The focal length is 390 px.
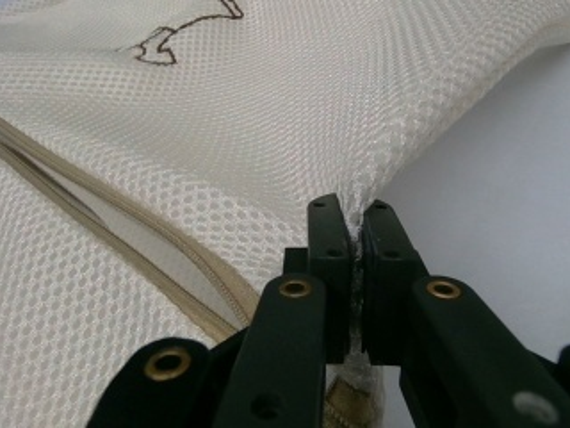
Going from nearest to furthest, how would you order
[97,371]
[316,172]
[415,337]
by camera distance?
[415,337] < [97,371] < [316,172]

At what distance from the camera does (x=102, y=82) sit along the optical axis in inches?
9.09

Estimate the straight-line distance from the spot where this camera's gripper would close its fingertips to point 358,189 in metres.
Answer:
0.014

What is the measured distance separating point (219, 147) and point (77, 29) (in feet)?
0.657

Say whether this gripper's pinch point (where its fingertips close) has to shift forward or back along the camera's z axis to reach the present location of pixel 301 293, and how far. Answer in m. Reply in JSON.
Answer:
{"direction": "back", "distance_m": 0.041}

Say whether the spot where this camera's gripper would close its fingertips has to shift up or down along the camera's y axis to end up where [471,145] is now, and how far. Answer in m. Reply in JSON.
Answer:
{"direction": "up", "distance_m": 0.038}

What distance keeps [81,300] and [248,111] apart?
0.396 feet

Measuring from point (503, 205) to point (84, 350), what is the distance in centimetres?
15.9

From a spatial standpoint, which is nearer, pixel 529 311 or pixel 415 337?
pixel 415 337

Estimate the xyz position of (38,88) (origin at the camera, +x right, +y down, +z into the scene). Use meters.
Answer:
(-0.143, -0.073, 0.235)

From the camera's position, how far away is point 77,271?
0.142 meters

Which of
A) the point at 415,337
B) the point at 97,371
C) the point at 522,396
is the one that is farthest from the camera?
the point at 97,371

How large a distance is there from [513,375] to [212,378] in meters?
0.042

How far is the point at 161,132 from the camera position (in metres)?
0.209

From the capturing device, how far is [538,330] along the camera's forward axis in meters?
0.123

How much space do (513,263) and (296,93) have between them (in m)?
0.131

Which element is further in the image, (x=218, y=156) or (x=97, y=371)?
(x=218, y=156)

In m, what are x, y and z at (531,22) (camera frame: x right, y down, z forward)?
(0.104, -0.081, 0.155)

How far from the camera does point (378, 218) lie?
92mm

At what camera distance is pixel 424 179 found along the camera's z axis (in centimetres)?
16.9

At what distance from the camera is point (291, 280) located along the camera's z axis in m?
0.073

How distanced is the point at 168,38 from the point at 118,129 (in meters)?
0.079

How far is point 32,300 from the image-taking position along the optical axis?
143mm

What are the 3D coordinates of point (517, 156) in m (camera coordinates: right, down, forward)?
(0.104, -0.026, 0.165)

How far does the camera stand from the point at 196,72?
232 millimetres

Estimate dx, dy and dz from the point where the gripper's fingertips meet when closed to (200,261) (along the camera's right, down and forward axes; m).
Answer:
(-0.042, 0.007, 0.004)

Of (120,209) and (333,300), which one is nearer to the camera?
(333,300)
